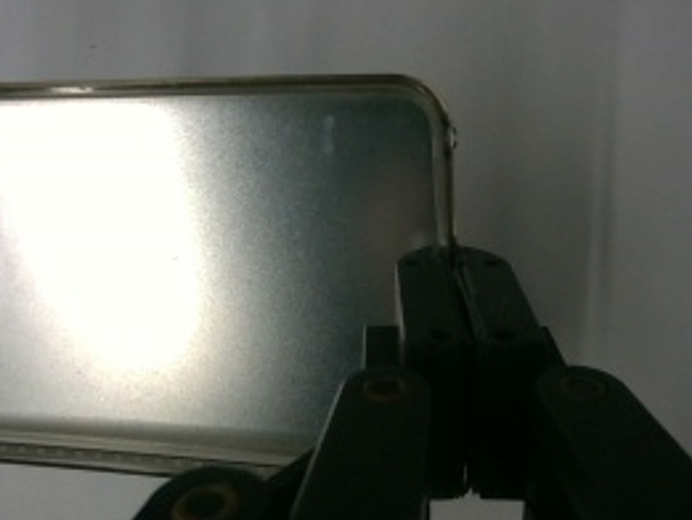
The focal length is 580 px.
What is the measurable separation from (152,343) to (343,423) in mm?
66

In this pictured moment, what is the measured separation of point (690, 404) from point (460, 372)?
0.083 meters

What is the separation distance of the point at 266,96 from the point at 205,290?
0.038m

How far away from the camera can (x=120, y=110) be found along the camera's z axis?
0.105 meters

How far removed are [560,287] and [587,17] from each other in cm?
6.8

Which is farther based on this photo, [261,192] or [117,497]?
[117,497]

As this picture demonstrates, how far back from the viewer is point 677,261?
126 mm

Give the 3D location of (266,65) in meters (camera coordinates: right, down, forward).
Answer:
(-0.026, -0.066, 0.197)

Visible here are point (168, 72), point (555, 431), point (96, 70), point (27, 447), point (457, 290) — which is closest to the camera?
point (555, 431)

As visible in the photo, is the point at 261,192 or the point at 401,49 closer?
the point at 261,192

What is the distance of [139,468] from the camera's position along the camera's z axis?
0.129 metres

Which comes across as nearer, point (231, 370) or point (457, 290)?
point (457, 290)

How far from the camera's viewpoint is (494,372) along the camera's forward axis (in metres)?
0.073

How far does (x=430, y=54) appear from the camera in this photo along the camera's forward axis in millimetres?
162

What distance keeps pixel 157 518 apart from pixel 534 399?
0.140ft

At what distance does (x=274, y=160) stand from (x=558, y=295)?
0.267 ft

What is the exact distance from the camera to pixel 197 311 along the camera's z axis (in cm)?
11.4

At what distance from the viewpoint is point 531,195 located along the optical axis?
0.146 m

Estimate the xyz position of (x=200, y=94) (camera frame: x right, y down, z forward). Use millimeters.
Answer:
(-25, -29, 103)

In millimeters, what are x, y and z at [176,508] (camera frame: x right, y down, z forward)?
(-16, 23, 56)

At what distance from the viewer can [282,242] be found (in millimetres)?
107

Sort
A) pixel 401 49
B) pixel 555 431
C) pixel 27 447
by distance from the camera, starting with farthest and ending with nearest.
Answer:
pixel 401 49
pixel 27 447
pixel 555 431

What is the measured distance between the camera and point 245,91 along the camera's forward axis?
0.333 feet
